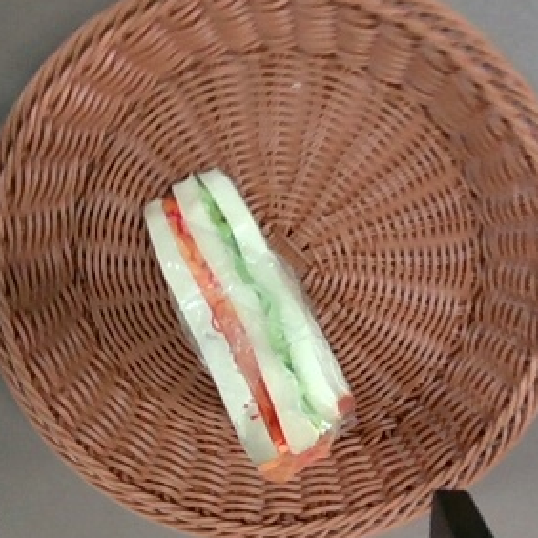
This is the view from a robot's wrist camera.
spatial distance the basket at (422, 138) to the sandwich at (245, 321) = 5.4in
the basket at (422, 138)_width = 11.4in
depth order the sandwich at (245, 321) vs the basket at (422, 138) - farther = the basket
